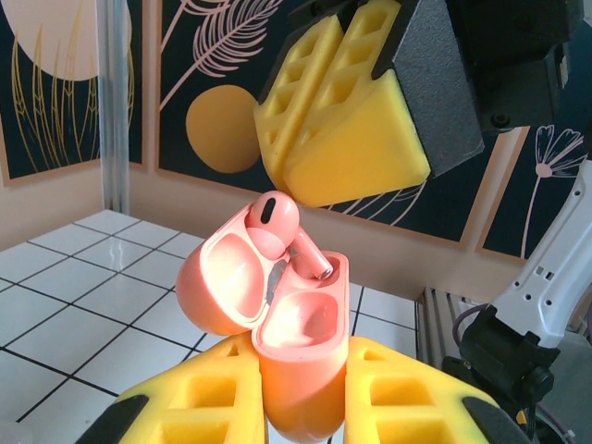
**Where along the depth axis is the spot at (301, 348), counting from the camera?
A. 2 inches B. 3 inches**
B

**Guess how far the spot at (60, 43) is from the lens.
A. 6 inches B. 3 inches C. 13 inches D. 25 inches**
D

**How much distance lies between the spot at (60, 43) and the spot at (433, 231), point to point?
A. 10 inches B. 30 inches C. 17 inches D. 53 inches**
B

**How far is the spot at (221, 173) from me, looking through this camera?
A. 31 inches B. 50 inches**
A

